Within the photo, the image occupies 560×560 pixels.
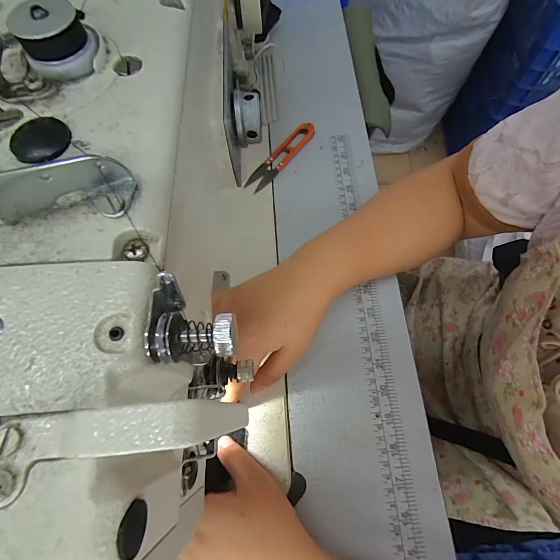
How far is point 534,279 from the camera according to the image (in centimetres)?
25.4

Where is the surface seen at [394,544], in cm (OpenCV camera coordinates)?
(9.4, 21.5, 25.7)

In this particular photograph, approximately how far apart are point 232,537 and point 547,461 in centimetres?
21.9

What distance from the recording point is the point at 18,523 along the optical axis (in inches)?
3.16

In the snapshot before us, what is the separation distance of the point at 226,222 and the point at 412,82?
3.443 ft

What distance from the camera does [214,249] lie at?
358 mm

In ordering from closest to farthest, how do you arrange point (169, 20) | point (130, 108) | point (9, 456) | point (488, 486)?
point (9, 456), point (130, 108), point (169, 20), point (488, 486)

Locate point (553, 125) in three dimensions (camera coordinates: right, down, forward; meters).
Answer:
(0.203, -0.114, 0.235)

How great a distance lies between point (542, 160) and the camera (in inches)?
9.53

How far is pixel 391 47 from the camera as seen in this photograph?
3.310 ft

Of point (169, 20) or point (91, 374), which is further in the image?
point (169, 20)

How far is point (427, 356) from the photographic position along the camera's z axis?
0.476 meters

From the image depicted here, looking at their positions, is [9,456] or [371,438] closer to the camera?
[9,456]

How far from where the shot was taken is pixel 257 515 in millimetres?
221

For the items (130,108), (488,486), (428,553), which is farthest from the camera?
(488,486)

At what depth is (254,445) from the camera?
0.289 m

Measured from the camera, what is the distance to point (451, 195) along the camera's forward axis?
312mm

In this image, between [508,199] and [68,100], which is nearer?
[68,100]

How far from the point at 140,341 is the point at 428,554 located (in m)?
0.302

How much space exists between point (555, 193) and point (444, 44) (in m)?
1.018

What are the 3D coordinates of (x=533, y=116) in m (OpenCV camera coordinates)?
(0.205, -0.131, 0.257)

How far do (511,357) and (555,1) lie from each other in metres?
1.063

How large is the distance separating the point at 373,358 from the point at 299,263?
122 millimetres
